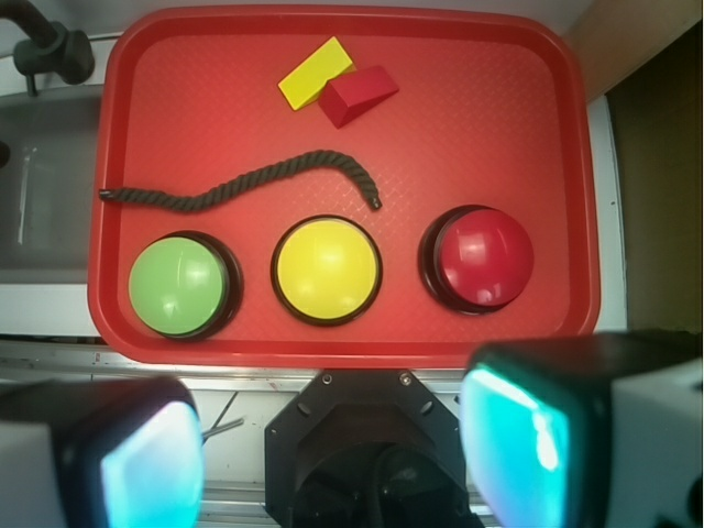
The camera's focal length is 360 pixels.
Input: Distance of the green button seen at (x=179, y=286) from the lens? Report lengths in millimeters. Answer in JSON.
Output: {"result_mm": 259}
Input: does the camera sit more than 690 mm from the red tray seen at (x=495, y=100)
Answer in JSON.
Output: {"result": false}
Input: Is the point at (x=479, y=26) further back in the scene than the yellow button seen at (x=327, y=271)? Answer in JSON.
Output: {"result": true}
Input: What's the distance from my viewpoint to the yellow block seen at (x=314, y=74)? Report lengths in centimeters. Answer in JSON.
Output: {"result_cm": 29.5}
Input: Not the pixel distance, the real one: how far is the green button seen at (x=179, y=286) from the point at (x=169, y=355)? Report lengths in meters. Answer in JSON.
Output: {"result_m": 0.062}
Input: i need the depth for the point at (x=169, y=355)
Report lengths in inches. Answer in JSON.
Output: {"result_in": 11.0}
